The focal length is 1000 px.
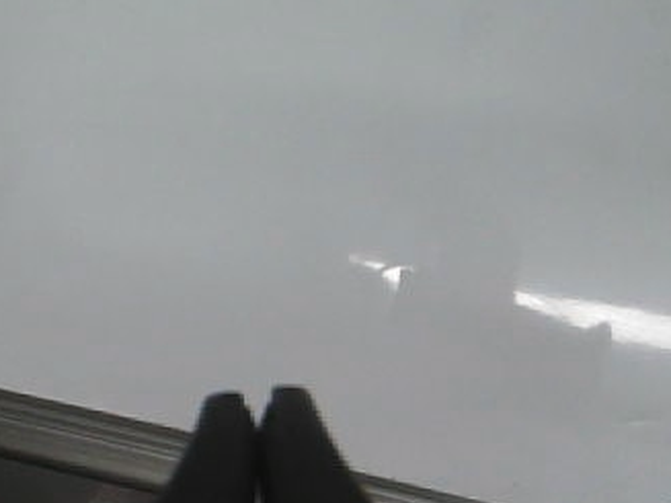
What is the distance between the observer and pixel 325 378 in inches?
11.85

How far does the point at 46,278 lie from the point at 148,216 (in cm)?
3.9

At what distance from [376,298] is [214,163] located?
6.4 centimetres

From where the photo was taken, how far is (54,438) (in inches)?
12.20

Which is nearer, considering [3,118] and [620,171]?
[620,171]

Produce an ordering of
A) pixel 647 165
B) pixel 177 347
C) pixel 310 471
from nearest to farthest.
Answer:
pixel 310 471 < pixel 647 165 < pixel 177 347

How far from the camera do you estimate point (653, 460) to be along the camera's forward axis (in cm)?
28.9

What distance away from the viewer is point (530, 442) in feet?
0.96

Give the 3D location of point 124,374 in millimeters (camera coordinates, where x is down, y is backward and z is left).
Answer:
(38, -310, 65)

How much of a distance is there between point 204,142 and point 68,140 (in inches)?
1.74

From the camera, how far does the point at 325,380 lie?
0.988 feet

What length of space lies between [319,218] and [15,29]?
11.5 centimetres

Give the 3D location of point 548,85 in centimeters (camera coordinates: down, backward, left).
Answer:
(-4.7, -28.7, -6.0)

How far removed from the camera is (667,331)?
0.940ft

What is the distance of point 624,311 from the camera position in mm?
288

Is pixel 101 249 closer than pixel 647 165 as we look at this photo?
No

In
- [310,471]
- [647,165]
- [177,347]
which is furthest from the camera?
[177,347]

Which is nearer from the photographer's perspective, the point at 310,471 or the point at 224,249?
the point at 310,471

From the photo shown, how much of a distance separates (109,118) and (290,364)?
0.309 ft

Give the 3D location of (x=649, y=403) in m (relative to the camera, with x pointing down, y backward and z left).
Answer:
(0.041, -0.288, -0.086)

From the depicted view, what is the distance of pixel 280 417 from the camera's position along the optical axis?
0.11 meters

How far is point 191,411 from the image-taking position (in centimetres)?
30.7

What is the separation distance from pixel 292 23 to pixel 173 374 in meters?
0.11
